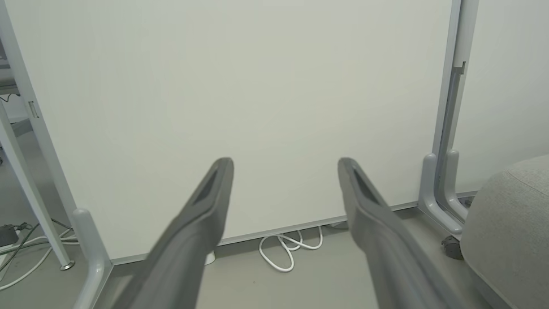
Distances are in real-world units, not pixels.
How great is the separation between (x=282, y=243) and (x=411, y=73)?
613 mm

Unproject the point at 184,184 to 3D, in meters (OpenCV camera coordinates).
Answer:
(-0.227, 0.076, 0.723)

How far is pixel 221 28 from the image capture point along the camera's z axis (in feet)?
1.95

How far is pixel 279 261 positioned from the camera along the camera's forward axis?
2.652 feet

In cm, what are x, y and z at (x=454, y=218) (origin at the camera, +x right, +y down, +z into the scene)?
(55.8, 19.8, 81.8)

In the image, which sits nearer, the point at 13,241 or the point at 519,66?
the point at 519,66

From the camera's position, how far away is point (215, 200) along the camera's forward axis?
0.09 meters

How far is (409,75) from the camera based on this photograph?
695mm

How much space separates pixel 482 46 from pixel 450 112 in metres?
0.19

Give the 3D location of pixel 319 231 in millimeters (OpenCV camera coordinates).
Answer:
(148, 251, 910)

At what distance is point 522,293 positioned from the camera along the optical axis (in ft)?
1.45

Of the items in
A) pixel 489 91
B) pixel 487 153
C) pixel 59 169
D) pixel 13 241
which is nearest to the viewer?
pixel 59 169

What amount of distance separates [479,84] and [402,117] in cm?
25.0

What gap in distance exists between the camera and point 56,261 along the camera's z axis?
3.004 feet

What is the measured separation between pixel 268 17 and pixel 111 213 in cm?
61.3

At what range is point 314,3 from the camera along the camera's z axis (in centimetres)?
59.8

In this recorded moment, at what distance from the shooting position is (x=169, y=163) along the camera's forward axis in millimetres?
695

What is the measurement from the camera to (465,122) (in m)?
0.78

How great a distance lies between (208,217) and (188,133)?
24.52 inches

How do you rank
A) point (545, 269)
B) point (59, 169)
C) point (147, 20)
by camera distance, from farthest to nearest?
point (59, 169) → point (147, 20) → point (545, 269)

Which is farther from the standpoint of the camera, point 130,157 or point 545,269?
point 130,157

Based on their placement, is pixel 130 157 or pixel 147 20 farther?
pixel 130 157

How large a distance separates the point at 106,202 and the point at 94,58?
0.35 metres
